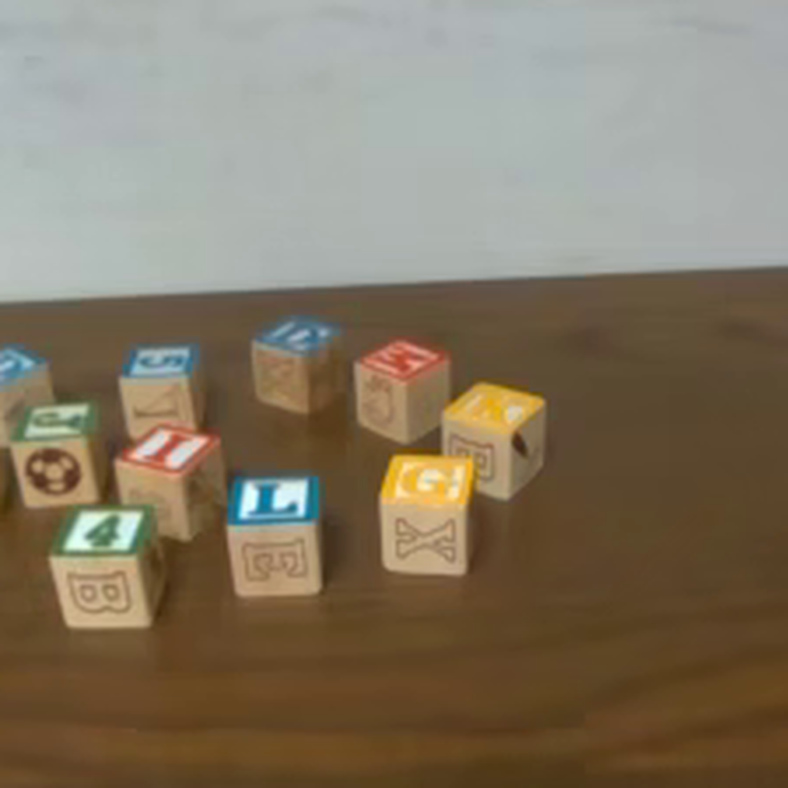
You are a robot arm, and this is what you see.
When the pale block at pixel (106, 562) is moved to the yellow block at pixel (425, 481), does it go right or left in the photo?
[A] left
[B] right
[B]
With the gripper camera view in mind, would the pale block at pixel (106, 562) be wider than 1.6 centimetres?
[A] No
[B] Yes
[B]
